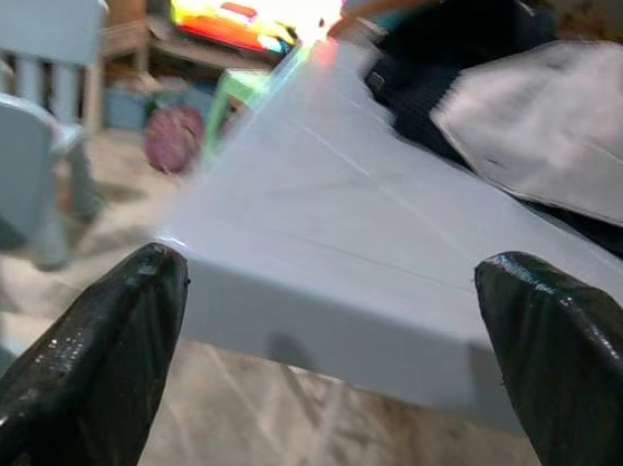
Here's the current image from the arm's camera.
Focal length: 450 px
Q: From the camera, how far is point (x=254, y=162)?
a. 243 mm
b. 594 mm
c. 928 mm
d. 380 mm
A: a. 243 mm
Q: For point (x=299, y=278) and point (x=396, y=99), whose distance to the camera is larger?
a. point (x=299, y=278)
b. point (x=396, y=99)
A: b. point (x=396, y=99)
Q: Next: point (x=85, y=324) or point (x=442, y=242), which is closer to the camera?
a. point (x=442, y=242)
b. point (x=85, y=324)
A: b. point (x=85, y=324)
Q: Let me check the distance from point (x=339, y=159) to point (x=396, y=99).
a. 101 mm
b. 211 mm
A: b. 211 mm
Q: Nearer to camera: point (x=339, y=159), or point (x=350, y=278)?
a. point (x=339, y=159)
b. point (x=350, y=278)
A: b. point (x=350, y=278)
